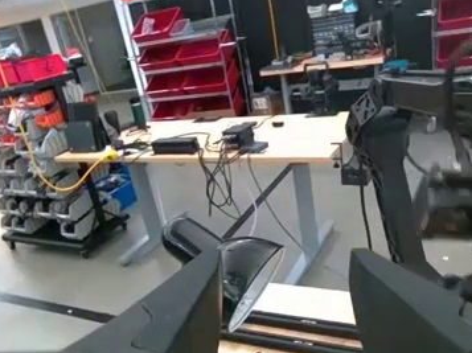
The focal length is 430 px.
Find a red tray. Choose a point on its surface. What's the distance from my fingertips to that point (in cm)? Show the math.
Where the fingertips would meet: pixel (290, 271), depth ~ 11.0 cm
Red tray: pixel (165, 16), depth ~ 497.2 cm
Ahead = object depth - fingertip depth = 497.2 - 11.0 = 486.2 cm
Right of the fingertips ~ -99.9 cm
Down from the fingertips ~ -212.3 cm
Total distance = sqrt(ahead**2 + right**2 + down**2) = sqrt(486.2**2 + (-99.9)**2 + (-212.3)**2) = 539.9 cm
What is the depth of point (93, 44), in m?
5.302
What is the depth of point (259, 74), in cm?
488.4
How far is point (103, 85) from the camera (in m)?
5.465
